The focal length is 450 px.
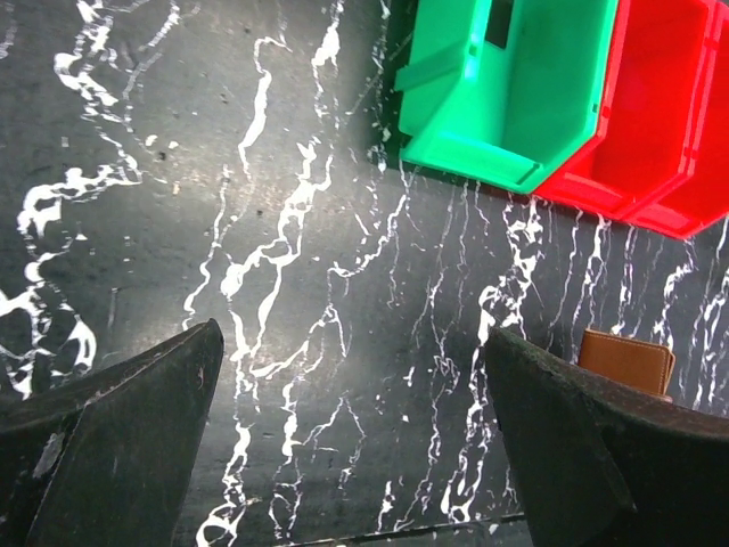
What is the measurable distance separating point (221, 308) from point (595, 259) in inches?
14.45

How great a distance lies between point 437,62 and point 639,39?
0.820 feet

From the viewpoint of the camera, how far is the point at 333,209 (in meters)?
0.30

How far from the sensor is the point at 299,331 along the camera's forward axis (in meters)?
0.30

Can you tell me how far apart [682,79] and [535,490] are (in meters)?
0.40

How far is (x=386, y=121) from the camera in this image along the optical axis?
31.6cm

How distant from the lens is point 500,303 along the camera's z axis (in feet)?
1.28

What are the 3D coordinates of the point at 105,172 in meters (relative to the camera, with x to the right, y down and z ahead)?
(-0.136, -0.056, 0.239)

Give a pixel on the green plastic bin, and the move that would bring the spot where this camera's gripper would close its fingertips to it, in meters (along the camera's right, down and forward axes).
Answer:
(501, 103), offset (0.120, -0.159, 0.210)

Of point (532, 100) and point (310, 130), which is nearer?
point (310, 130)

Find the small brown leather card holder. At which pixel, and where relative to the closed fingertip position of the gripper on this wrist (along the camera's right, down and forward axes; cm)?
[625, 360], offset (22.7, 5.1, 21.9)

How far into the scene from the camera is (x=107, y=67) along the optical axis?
234 mm

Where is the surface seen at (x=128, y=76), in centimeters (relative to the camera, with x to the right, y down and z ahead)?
(-12.3, -10.8, 23.9)

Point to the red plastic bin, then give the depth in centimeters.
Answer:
(661, 114), 37.2 centimeters

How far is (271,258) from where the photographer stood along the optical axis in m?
0.29

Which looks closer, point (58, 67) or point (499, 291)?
point (58, 67)

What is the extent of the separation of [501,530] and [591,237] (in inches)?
11.84

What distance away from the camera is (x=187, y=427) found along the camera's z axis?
120mm

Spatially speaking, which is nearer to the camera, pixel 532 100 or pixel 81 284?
pixel 81 284

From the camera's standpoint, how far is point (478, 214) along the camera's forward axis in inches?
14.44
